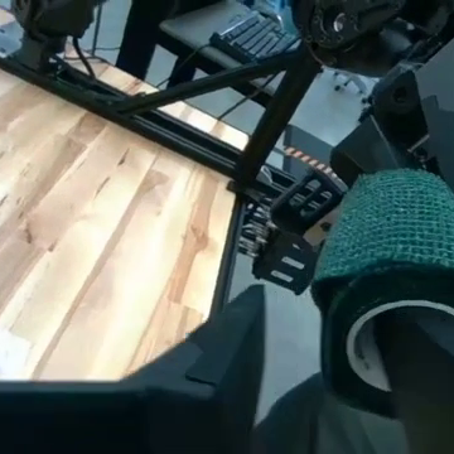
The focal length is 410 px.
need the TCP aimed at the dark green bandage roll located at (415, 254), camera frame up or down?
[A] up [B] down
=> [A] up
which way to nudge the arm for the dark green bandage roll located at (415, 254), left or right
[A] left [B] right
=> [B] right
